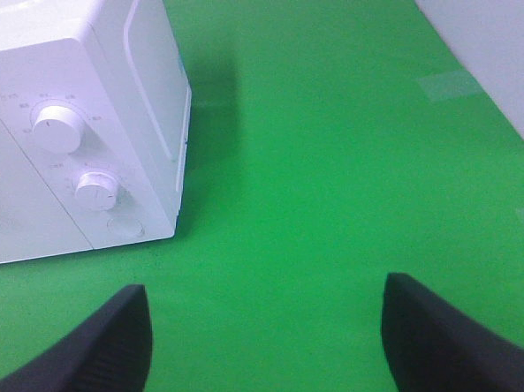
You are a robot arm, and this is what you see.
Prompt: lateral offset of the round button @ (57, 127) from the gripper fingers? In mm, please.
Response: left: 148 mm

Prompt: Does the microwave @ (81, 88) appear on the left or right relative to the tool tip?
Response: left

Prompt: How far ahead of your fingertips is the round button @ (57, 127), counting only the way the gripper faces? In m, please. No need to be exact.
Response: 0.24 m

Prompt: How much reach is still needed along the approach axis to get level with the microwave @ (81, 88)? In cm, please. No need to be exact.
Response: 24 cm

